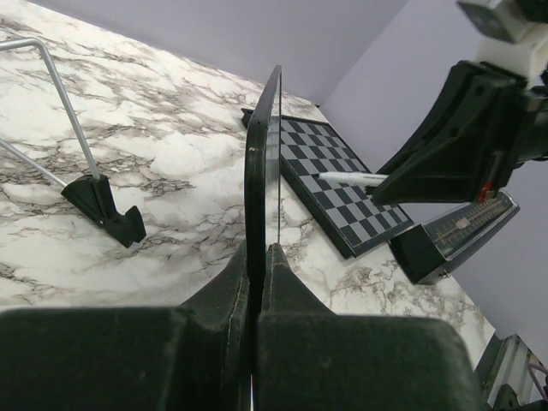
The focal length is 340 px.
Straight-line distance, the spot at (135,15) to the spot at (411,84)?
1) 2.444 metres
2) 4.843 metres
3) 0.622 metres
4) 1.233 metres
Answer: 3
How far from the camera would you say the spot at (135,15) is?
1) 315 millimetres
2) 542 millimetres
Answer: 2
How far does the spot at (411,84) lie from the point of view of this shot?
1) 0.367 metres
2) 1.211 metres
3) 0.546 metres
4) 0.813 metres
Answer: 4
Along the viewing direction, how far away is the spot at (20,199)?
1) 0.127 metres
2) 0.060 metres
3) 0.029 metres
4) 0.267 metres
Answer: 4
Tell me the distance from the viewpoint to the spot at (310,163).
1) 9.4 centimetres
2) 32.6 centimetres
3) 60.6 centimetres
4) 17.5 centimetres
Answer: 3
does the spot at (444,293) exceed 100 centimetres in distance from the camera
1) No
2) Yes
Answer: 1
